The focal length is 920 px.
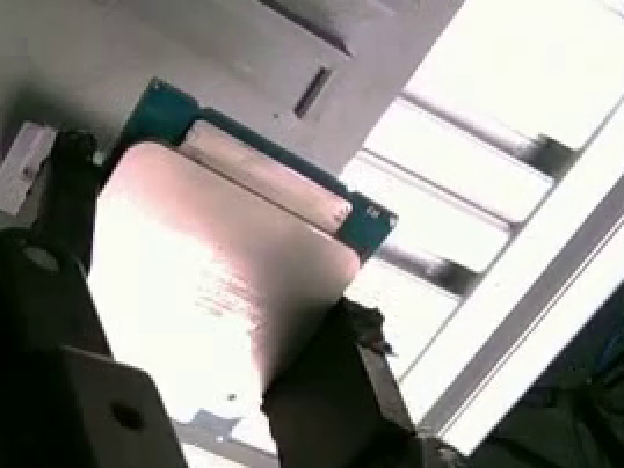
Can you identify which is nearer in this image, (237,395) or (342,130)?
(237,395)

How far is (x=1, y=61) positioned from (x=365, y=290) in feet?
0.379

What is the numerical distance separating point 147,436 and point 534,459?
1066 millimetres

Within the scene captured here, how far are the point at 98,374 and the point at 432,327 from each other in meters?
0.193

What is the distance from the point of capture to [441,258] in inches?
10.34

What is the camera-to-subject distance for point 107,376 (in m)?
0.088

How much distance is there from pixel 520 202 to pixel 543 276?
0.083 ft

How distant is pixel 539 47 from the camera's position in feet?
0.782

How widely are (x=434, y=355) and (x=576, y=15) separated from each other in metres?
0.098

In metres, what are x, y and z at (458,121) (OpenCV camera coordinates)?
(0.035, -0.027, 0.244)

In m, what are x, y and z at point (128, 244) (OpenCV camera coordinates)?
(-0.028, 0.002, 0.138)

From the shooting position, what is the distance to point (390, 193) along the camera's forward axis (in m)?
0.250

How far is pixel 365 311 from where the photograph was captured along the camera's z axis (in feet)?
0.499

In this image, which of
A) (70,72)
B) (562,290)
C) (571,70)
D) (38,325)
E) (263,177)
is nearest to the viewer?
(38,325)

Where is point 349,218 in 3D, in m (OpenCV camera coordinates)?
(0.005, -0.002, 0.145)

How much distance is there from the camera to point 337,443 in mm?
135

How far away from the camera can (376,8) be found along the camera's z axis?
0.715ft

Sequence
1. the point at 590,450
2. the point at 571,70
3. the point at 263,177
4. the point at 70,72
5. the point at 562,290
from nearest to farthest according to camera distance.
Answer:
the point at 263,177
the point at 70,72
the point at 571,70
the point at 562,290
the point at 590,450

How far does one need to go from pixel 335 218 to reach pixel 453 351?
0.142 meters

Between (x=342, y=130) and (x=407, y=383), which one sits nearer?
(x=342, y=130)

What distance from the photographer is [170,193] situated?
135 millimetres

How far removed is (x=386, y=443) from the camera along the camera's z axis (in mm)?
129

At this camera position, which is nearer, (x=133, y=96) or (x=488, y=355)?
(x=133, y=96)
